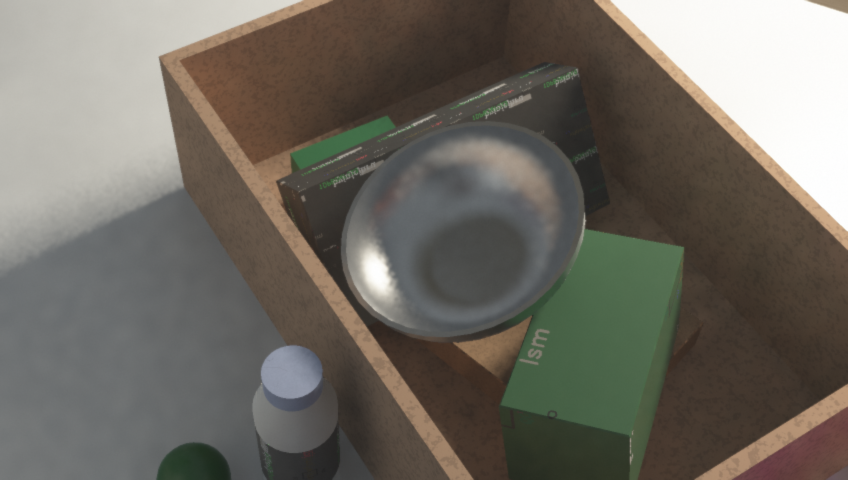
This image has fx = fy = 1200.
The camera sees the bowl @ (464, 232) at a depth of 675 mm.
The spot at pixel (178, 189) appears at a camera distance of 793 mm.
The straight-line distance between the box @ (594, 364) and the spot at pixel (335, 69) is 289 mm.
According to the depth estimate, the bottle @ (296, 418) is 594 mm from the camera.
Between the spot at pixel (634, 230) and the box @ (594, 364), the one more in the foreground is the box @ (594, 364).
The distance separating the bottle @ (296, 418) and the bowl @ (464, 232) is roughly 150 mm.
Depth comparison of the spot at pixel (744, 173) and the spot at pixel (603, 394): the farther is the spot at pixel (744, 173).
